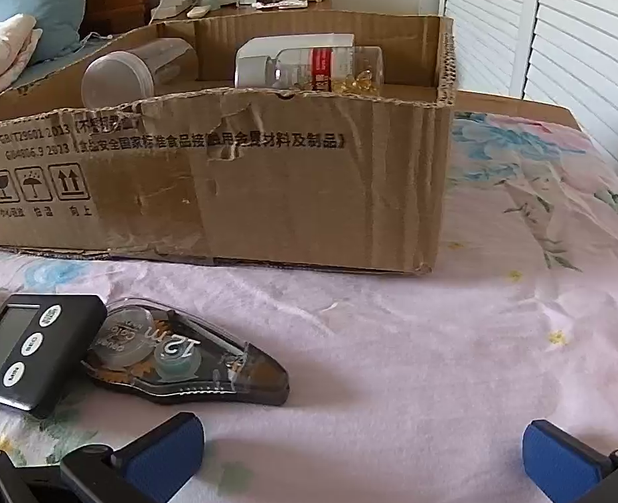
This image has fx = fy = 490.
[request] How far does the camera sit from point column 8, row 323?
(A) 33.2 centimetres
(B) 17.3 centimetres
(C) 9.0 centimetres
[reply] B
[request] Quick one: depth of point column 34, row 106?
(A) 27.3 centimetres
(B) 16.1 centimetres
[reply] A
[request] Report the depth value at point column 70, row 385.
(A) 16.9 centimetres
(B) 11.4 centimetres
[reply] A
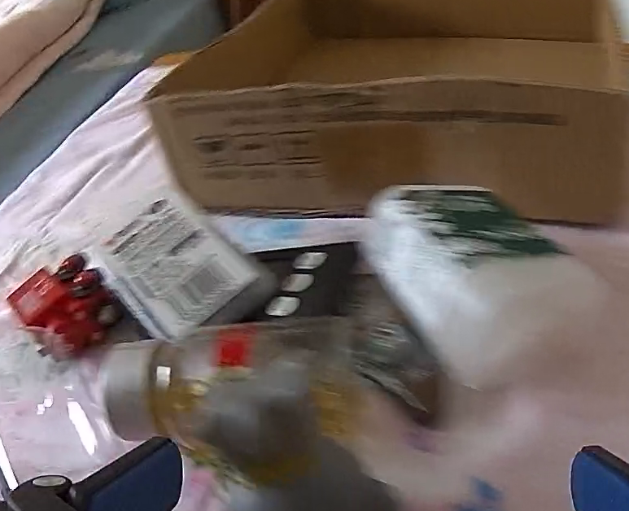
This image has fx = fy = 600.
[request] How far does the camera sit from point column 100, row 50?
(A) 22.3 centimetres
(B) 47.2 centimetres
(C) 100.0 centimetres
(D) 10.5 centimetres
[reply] C
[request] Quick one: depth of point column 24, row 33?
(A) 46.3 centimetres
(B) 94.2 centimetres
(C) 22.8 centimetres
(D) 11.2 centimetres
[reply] B
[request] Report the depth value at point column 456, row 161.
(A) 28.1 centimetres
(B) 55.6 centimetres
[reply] A
